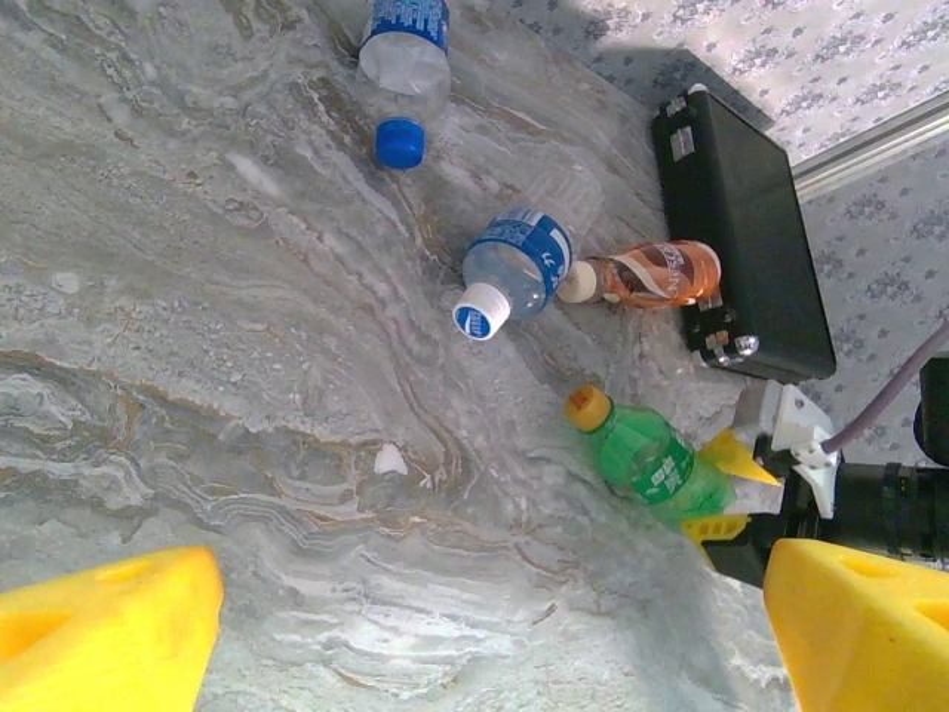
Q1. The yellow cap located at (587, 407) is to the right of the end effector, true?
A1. Yes.

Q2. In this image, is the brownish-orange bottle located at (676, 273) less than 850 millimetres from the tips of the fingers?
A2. Yes.

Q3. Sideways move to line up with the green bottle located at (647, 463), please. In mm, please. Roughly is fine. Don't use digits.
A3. Right by one hundred twelve millimetres.

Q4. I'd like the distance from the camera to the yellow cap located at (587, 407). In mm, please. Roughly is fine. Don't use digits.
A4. Four hundred thirteen millimetres.

